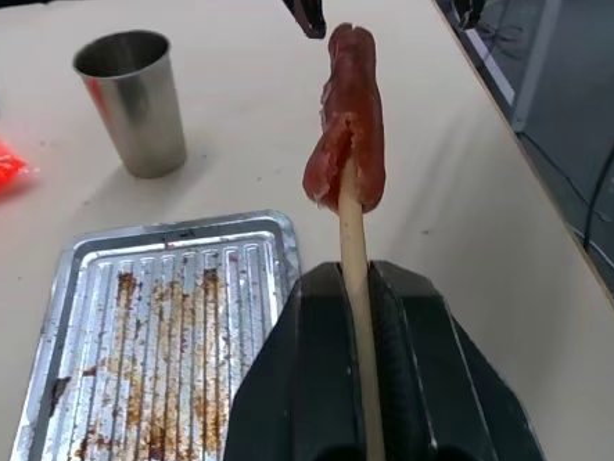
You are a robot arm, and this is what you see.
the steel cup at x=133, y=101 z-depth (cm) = 33.2
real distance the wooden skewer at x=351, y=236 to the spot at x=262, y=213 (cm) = 23.2
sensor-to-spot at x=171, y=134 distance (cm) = 36.5
